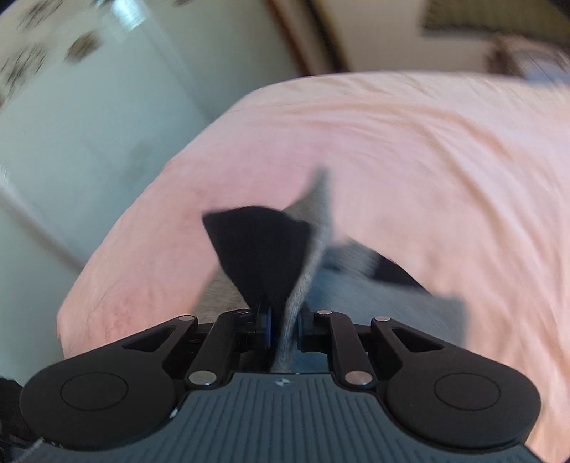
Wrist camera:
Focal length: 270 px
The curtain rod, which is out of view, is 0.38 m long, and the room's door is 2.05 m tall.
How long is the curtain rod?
The curtain rod is 0.38 m long.
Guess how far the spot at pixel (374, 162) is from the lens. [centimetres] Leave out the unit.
33.8
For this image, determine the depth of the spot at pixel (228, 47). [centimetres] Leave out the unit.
96.9
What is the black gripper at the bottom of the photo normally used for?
Grasping and holding objects
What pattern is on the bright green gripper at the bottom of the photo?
The gripper is black, not bright green
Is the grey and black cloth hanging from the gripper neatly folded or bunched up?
Bunched up
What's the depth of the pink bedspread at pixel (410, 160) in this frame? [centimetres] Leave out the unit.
31.2
